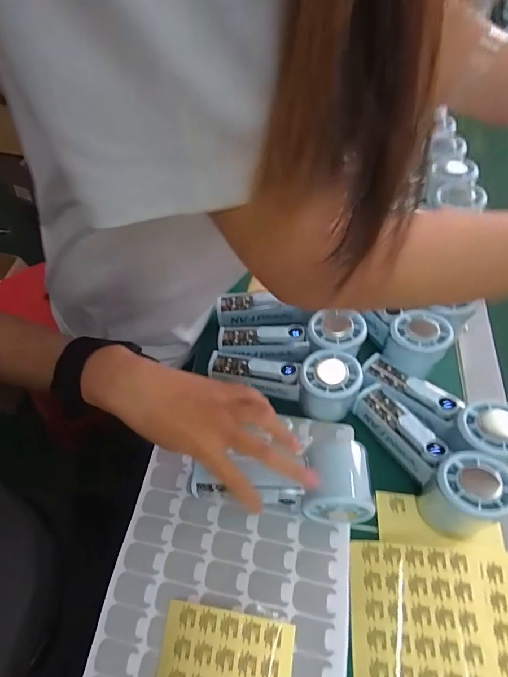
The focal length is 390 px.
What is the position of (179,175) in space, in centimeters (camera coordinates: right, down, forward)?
(-3.7, -7.2, 19.6)

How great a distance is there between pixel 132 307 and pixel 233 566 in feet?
0.858

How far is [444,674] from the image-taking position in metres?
0.269

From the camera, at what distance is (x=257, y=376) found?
414mm

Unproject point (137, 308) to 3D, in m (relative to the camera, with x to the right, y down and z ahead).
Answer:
(-0.118, -0.026, 0.383)

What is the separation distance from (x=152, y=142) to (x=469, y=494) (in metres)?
0.331

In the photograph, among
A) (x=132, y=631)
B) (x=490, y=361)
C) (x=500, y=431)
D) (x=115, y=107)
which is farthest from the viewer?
(x=490, y=361)

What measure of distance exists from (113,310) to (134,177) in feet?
0.729

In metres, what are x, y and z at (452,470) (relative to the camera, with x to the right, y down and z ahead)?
(0.163, 0.115, 0.339)

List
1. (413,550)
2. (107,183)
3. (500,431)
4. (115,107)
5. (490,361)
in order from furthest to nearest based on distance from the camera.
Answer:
(490,361) > (500,431) > (413,550) > (107,183) > (115,107)

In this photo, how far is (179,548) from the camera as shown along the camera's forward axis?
1.018 feet

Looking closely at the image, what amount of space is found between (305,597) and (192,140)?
0.320m

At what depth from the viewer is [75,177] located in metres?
0.200

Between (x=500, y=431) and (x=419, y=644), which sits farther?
(x=500, y=431)

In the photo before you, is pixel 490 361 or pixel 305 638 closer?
pixel 305 638

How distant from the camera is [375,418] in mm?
401

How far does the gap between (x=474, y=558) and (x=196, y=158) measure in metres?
0.364

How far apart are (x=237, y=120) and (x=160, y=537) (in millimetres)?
308

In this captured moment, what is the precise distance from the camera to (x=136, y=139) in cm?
18.5

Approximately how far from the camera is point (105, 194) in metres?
0.206

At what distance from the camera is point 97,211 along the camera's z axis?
0.213 metres

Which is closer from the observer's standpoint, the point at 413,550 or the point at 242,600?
the point at 242,600

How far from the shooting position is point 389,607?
0.301 metres
